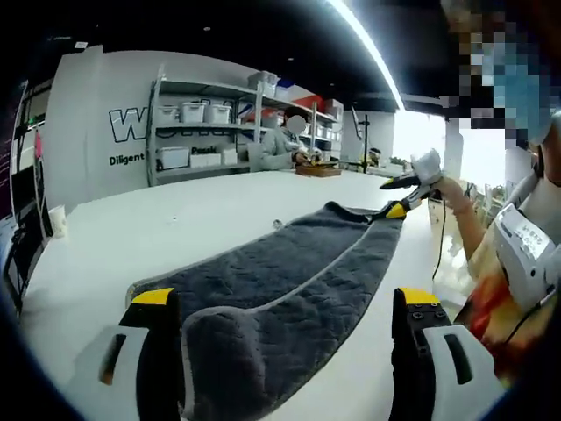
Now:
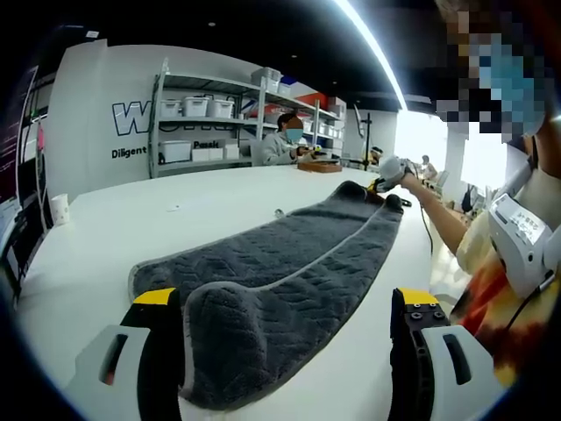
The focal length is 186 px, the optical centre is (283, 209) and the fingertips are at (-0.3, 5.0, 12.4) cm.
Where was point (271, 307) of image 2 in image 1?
[269, 328]
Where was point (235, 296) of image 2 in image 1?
[231, 321]
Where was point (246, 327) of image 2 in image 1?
[244, 353]
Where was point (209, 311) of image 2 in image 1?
[205, 338]
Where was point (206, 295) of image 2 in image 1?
[202, 321]
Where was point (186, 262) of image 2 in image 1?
[183, 280]
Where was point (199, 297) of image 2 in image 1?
[196, 323]
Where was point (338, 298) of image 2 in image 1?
[338, 317]
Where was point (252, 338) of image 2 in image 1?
[250, 364]
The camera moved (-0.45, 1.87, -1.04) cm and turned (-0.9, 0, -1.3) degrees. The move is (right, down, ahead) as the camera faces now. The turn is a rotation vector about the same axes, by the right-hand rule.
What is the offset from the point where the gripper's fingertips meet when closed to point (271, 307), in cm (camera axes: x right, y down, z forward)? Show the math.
In image 1: (269, 328)
Lens distortion: too large to triangulate
Depth by eye ~ 18.6 cm
Right of the camera ~ -1.4 cm
Down from the camera ~ 10.9 cm
Offset = (right, down, depth) - fingertips = (-1.4, 10.9, 18.6) - (-0.3, 5.0, 12.4) = (-1.1, 5.9, 6.2) cm
Would the fingertips close on that exact spot? no
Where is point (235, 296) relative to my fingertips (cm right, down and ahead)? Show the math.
In image 1: (231, 321)
Lens distortion: too large to triangulate
Depth by eye ~ 15.4 cm
Right of the camera ~ -4.5 cm
Down from the camera ~ 7.9 cm
Offset = (right, down, depth) - fingertips = (-4.5, 7.9, 15.4) - (-0.3, 5.0, 12.4) = (-4.2, 2.9, 3.0) cm
Would the fingertips close on that exact spot? no
